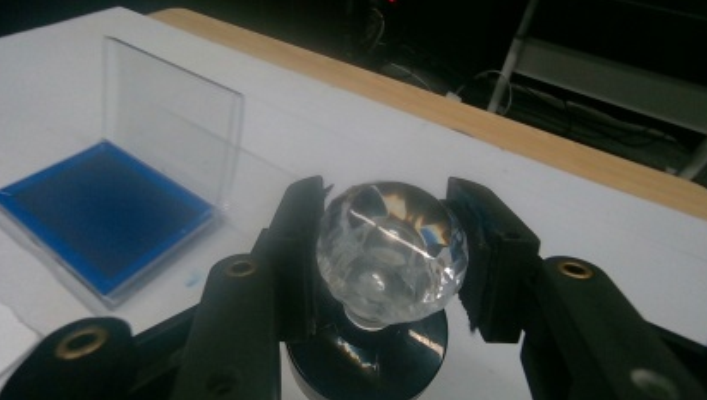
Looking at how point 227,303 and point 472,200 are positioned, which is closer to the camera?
point 227,303

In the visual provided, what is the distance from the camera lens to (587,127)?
1601mm

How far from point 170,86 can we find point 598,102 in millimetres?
1686

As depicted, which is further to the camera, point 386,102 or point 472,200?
point 386,102

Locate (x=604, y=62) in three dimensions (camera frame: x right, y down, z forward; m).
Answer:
(0.935, -0.510, 1.370)

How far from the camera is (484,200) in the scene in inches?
3.64

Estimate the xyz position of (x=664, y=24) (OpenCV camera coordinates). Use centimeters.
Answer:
(103.3, -58.1, 122.5)

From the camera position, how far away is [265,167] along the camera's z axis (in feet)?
1.047

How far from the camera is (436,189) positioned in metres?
0.315

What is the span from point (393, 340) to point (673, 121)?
175.9cm

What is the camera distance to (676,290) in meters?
0.256

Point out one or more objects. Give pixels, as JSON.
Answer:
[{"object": "faceted clear knob", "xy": [390, 249]}]

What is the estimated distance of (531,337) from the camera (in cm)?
7.5

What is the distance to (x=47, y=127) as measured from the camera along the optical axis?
33.6 centimetres

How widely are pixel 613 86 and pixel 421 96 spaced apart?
1334 millimetres

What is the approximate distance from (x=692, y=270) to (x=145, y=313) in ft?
1.224

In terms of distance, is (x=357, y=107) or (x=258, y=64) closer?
(x=357, y=107)

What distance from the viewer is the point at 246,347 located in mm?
54
